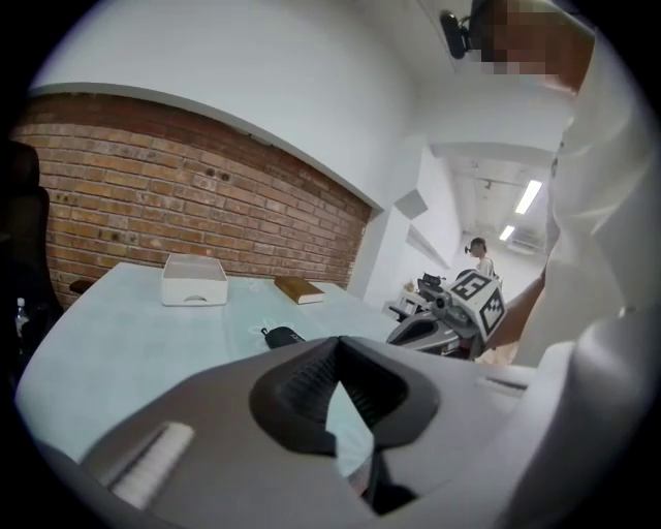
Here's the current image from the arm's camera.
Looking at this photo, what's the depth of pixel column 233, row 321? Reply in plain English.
The camera is 37.7cm from pixel column 233, row 321.
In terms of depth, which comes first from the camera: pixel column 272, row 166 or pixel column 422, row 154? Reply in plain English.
Pixel column 272, row 166, it seems.
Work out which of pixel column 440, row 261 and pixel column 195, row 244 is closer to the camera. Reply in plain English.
Pixel column 195, row 244, I think.
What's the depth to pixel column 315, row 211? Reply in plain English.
92.3cm or so.
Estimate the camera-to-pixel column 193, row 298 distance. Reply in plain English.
About 35.4cm from the camera.
